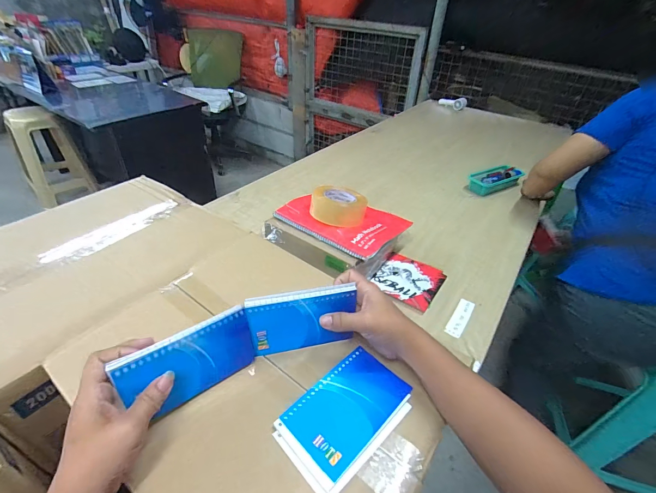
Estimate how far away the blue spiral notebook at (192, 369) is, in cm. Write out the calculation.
Opposite edges: (117, 396), (251, 337)
Actual span: about 15.3 cm
Span in pixels = sqrt((251 - 117)^2 + (396 - 337)^2) = 146 px
Focal length: about 330 px
Depth = focal length * actual span / span in pixels = 330 * 15.3 / 146 = 34.6 cm
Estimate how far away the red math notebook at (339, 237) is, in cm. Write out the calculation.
Opposite edges: (279, 207), (390, 240)
Actual span: about 28.4 cm
Span in pixels = sqrt((390 - 279)^2 + (240 - 207)^2) = 116 px
Depth = focal length * actual span / span in pixels = 330 * 28.4 / 116 = 80.8 cm
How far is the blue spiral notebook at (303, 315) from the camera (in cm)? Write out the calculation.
Opposite edges: (248, 326), (356, 307)
Actual span: about 13.2 cm
Span in pixels = sqrt((356 - 248)^2 + (326 - 307)^2) = 110 px
Depth = focal length * actual span / span in pixels = 330 * 13.2 / 110 = 39.6 cm
